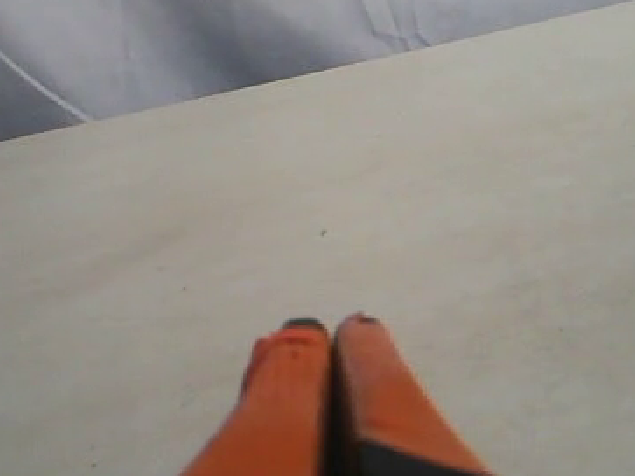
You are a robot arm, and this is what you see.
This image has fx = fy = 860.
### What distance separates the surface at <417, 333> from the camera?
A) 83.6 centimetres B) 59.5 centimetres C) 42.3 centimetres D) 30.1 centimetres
C

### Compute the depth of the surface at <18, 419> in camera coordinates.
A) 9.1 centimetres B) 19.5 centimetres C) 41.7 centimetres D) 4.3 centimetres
C

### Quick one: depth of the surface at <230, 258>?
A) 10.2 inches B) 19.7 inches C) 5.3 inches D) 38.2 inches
B

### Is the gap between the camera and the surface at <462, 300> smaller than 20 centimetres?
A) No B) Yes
A

